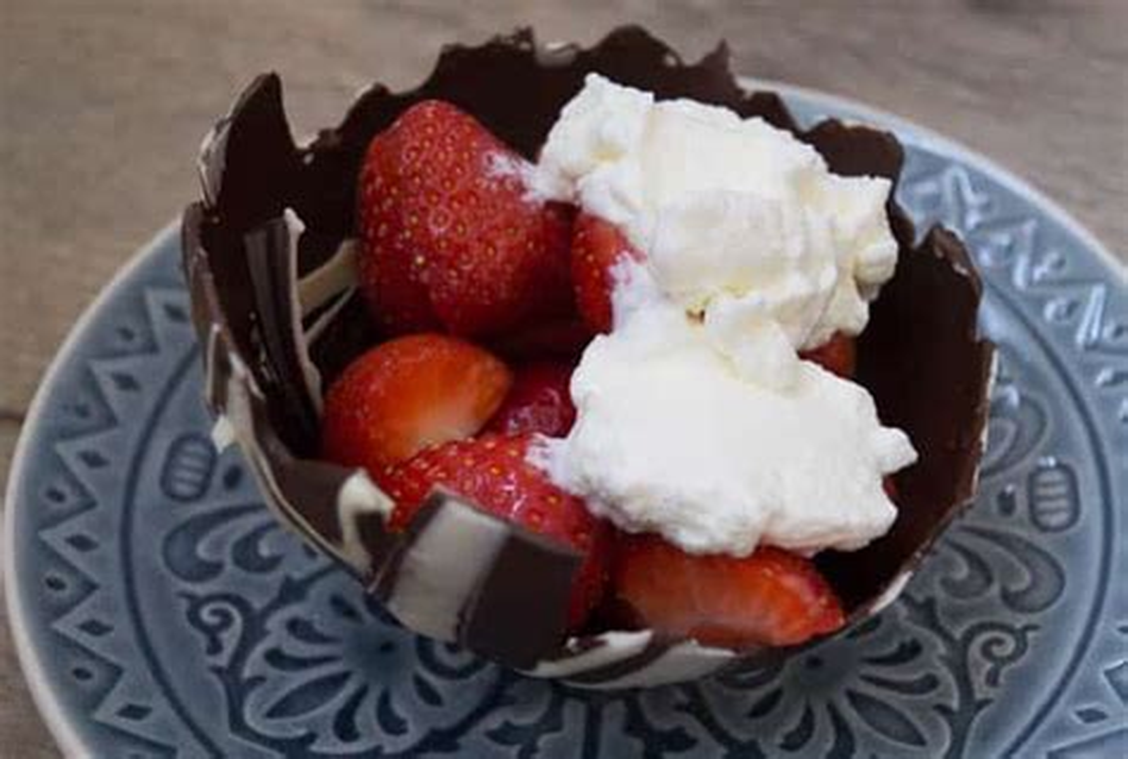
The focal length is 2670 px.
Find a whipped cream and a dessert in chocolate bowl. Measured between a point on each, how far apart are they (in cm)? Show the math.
Whipped cream: at (722, 329), depth ≈ 34.8 cm
Dessert in chocolate bowl: at (591, 355), depth ≈ 35.2 cm
Offset across the image ≈ 1.7 cm
Depth offset = 35.2 - 34.8 = 0.4 cm
Total distance = sqrt(offset across the image^2 + depth offset^2) = sqrt(1.7^2 + 0.4^2) = 1.7 cm
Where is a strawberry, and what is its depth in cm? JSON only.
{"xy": [455, 229], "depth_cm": 36.9}
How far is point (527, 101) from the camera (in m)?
0.405
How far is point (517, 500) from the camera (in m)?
0.339
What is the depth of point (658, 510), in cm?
33.5
